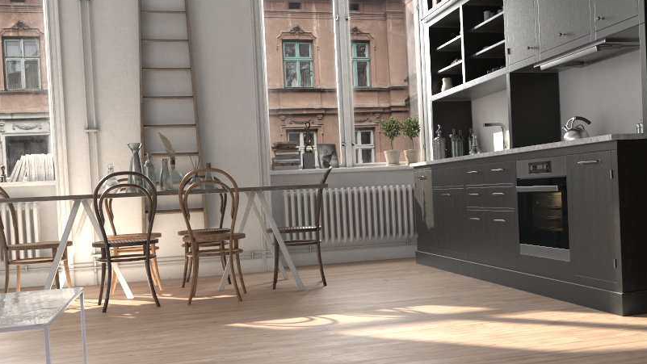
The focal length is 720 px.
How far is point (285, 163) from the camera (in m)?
7.11
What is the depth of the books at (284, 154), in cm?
713.9
